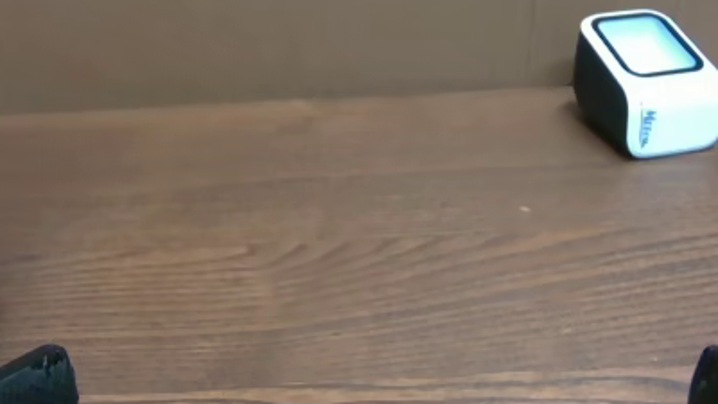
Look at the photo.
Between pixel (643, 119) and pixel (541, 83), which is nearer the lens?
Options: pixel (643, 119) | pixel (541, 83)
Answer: pixel (643, 119)
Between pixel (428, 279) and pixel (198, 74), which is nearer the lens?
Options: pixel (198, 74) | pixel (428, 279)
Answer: pixel (428, 279)
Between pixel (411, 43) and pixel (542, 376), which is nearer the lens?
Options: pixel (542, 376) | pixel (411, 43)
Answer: pixel (542, 376)
